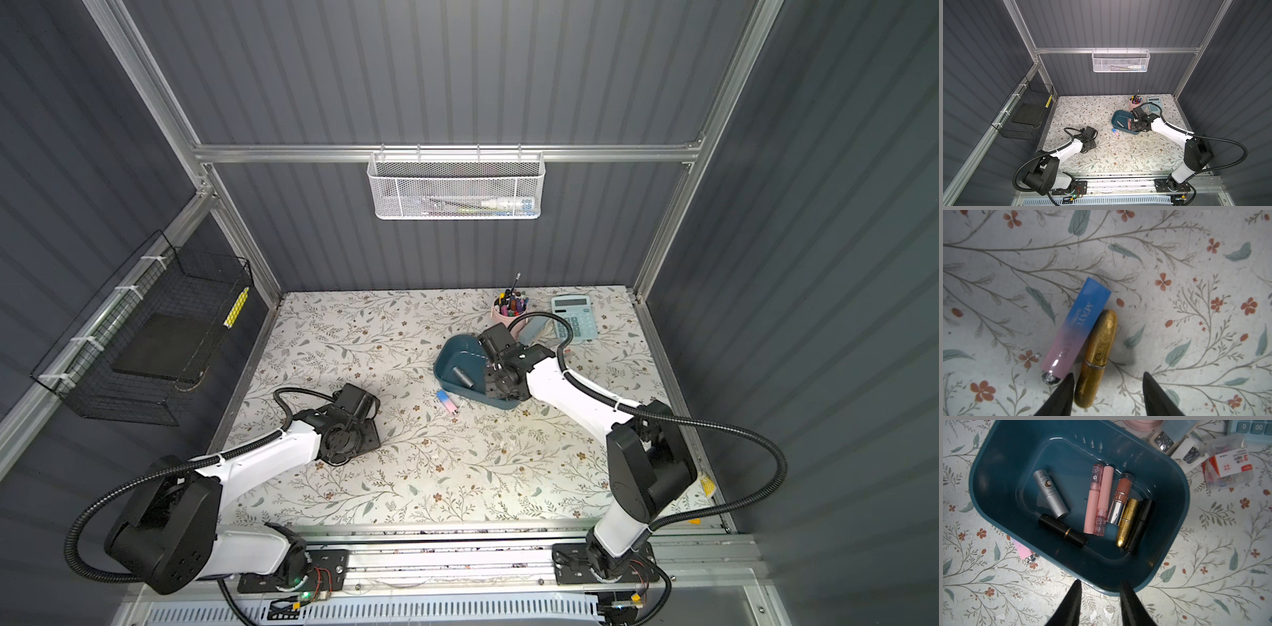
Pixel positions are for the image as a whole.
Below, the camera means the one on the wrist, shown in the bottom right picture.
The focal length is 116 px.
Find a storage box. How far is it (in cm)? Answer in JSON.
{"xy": [996, 473], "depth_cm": 15.8}
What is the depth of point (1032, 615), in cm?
20.0
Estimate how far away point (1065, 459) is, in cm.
19.8
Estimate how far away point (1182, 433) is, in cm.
14.6
